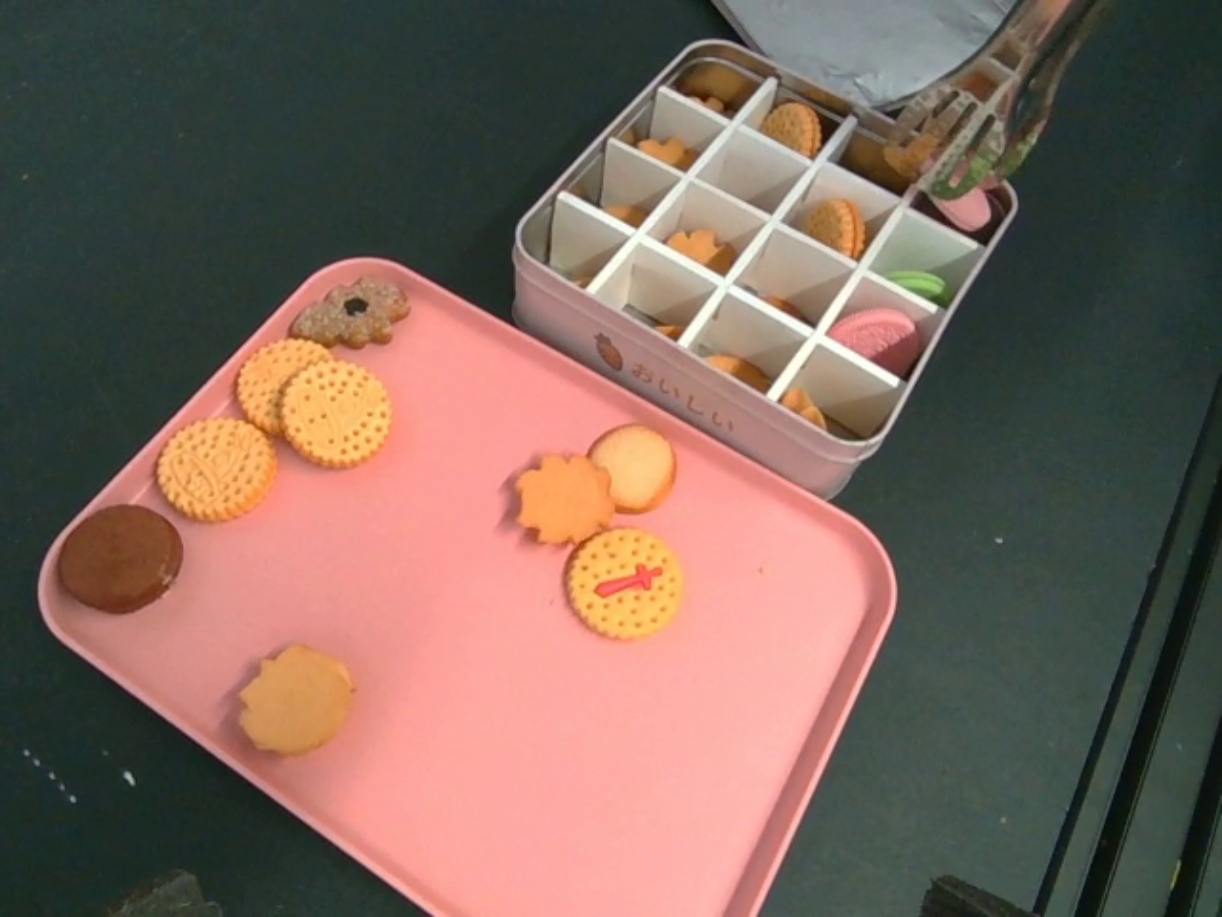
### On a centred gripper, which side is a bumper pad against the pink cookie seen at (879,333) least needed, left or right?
left

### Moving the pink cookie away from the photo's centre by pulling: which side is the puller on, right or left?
right

